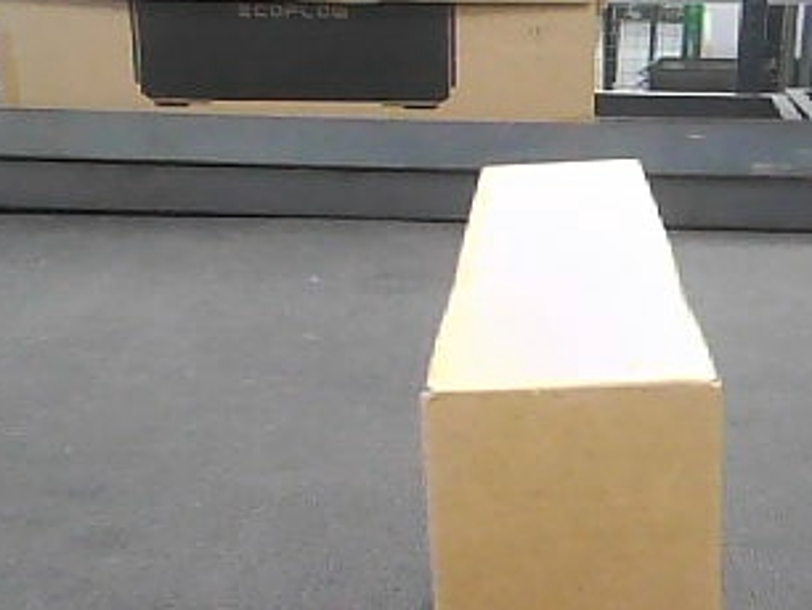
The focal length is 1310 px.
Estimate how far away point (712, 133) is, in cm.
94.2
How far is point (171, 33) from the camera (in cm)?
100.7
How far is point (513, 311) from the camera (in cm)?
27.1
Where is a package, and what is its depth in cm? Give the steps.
Position in the image: (574, 460)
Endpoints: (423, 460), (723, 456)
Size in the image = sqrt((723 - 423)**2 + (460 - 456)**2) = 300 px
Physical size ~ 5.4 cm
Depth = focal length * physical size / size in the image = 1310 * 5.4 / 300 = 23.6 cm
